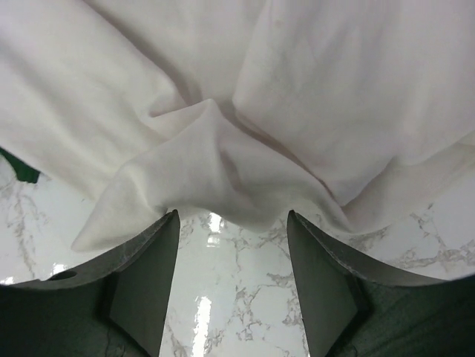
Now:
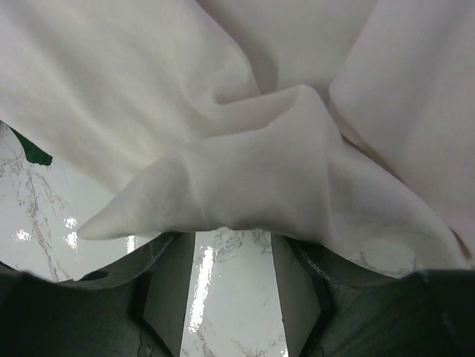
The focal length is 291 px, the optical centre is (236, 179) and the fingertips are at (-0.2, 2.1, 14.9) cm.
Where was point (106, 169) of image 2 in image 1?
[82, 181]
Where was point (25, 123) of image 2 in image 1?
[17, 147]
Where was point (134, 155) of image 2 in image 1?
[104, 166]
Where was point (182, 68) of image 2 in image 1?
[134, 95]
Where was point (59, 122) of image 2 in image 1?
[44, 145]
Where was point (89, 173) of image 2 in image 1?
[72, 184]
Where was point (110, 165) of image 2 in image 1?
[85, 176]
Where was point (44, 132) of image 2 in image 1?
[33, 152]
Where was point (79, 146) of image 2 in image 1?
[60, 163]
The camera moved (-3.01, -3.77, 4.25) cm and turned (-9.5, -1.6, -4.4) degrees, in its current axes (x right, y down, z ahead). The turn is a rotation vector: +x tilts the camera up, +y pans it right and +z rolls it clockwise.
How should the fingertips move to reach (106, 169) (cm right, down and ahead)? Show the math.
Same point in image 1: (82, 181)
Lens distortion: small
With the camera's turn undone = (82, 181) rotated by (9.5, 1.6, 4.4) degrees = (92, 121)
Parallax in y = 121 − 169 = -48 px
Pixels from centre = 121 − 179 = -58 px
Depth = (focal length × move down − pixels from centre × move ahead) / parallax = (291 × (-3.77) − (-58) × 4.25) / (-48) = (-1097.07 − (-246.5)) / (-48) = -850.57 / (-48) = 17.7 cm
Right of the camera = (x − centre x) × depth / focal length = (106 − 236) × 17.7 / 291 = -7.9 cm
Down from the camera = (y − centre y) × depth / focal length = (169 − 179) × 17.7 / 291 = -0.6 cm
Offset = (right, down, depth) − fingertips = (-7.9, -0.6, 17.7) − (-0.2, 2.1, 14.9) = (-7.7, -2.7, 2.8) cm
Between the fingers? no
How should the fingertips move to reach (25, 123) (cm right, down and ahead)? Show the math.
Same point in image 1: (17, 147)
Lens distortion: small
With the camera's turn undone = (17, 147) rotated by (9.5, 1.6, 4.4) degrees = (27, 81)
Parallax in y = 81 − 123 = -42 px
Pixels from centre = 81 − 179 = -98 px
Depth = (focal length × move down − pixels from centre × move ahead) / parallax = (291 × (-3.77) − (-98) × 4.25) / (-42) = (-1097.07 − (-416.5)) / (-42) = -680.57 / (-42) = 16.2 cm
Right of the camera ≈ -11.9 cm
Down from the camera ≈ -3.2 cm
Offset = (right, down, depth) − fingertips = (-11.9, -3.2, 16.2) − (-0.2, 2.1, 14.9) = (-11.7, -5.3, 1.3) cm
Between the fingers? no
